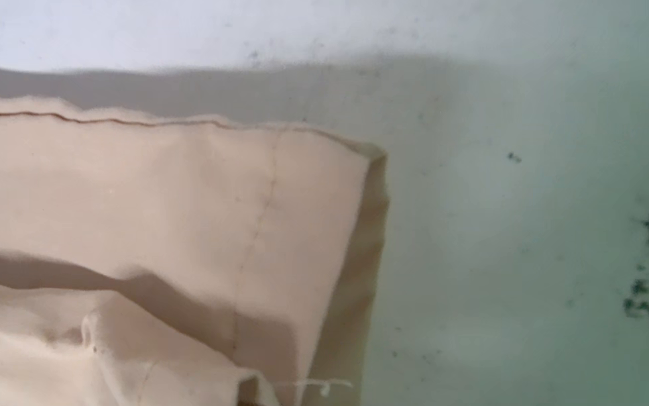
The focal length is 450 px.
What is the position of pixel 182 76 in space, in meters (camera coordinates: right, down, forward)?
(-0.047, -0.039, 0.146)

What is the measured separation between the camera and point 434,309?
5.49 inches

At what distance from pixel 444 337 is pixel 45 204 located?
0.13 m

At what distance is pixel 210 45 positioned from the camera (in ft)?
0.49

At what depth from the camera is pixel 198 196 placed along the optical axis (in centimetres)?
13.3

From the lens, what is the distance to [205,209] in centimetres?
13.3

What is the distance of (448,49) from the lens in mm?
153

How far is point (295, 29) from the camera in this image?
5.97 inches

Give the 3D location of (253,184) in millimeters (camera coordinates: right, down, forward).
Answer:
(-22, -5, 136)

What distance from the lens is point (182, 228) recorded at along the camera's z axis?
0.13 m

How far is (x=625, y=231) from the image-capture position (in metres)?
0.14

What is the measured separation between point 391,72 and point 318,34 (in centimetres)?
2.5

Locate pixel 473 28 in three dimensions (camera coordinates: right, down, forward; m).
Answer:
(0.039, -0.046, 0.154)

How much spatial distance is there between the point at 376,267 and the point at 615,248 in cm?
6.0

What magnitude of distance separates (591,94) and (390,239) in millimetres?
63

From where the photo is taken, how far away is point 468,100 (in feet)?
0.49

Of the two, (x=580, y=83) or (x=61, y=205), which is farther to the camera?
(x=580, y=83)

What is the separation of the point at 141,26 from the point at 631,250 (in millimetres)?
155
